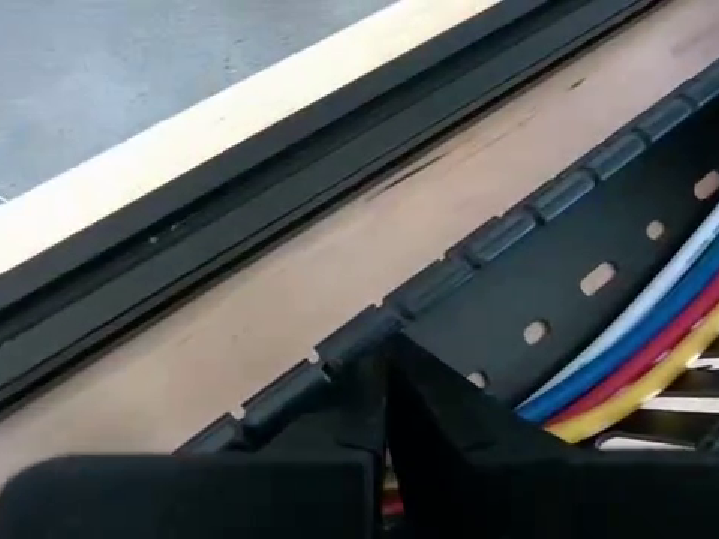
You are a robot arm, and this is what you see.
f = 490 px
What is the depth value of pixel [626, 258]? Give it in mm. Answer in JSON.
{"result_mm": 124}
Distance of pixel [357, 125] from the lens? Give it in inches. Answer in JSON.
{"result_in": 4.7}
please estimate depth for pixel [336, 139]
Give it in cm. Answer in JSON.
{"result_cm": 11.7}
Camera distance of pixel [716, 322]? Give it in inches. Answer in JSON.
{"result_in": 4.5}
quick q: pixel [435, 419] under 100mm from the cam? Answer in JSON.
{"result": true}
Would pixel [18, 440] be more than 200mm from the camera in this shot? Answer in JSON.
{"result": false}
